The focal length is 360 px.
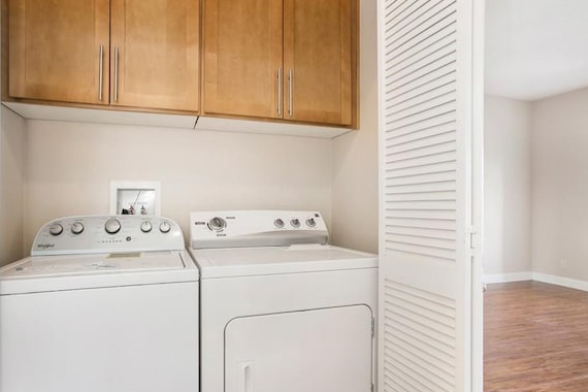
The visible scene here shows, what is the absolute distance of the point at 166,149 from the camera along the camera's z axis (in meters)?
1.92

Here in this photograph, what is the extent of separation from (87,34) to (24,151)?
2.19 ft

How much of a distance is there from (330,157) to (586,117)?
399cm

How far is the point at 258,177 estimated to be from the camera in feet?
6.95

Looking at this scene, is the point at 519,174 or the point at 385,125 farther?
the point at 519,174

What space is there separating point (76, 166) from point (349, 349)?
5.08ft

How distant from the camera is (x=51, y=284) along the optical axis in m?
1.08

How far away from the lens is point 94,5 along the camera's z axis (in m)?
1.46

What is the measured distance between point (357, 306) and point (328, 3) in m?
1.51

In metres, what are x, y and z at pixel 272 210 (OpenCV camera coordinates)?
(-0.12, 0.08, 1.99)

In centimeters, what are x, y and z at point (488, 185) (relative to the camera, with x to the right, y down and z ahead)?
(228, -13, 428)

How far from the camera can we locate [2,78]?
1350 millimetres

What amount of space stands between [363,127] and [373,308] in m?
0.92

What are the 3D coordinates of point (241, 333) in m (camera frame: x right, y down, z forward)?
(-0.19, 0.49, 1.29)

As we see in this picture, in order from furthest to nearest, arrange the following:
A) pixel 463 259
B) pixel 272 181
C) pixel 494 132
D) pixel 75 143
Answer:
pixel 494 132
pixel 272 181
pixel 75 143
pixel 463 259

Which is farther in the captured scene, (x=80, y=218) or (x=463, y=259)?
(x=80, y=218)

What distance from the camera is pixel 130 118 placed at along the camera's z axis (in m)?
1.70

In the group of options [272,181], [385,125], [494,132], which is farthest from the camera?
[494,132]

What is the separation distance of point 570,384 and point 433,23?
8.14 feet

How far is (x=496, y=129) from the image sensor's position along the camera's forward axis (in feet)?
14.3

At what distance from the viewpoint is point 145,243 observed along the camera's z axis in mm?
1685

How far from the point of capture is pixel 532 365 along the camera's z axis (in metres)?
2.61

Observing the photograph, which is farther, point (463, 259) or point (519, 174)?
point (519, 174)
